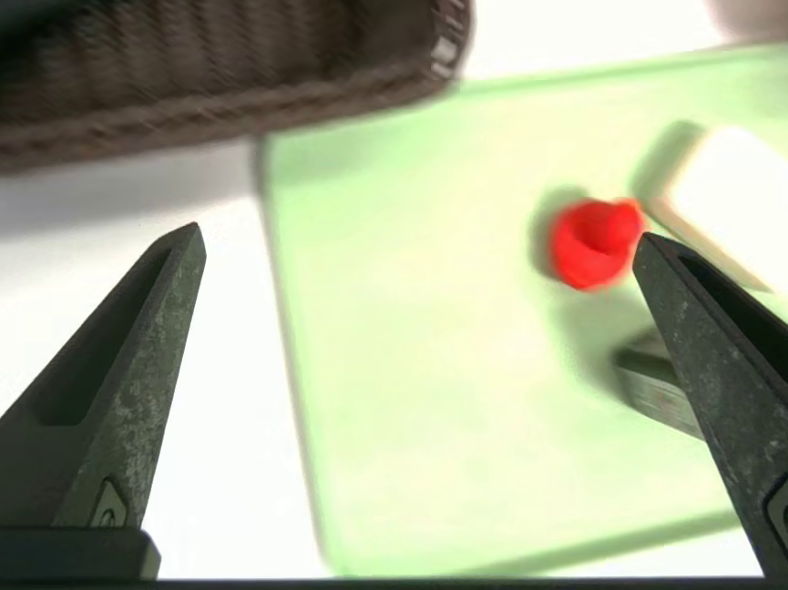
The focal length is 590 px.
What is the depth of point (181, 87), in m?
0.300
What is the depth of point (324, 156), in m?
0.314
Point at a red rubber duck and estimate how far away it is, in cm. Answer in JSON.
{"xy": [597, 228], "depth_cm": 29.2}
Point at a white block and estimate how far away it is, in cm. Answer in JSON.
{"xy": [739, 204], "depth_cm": 30.9}
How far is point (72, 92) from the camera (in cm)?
29.4
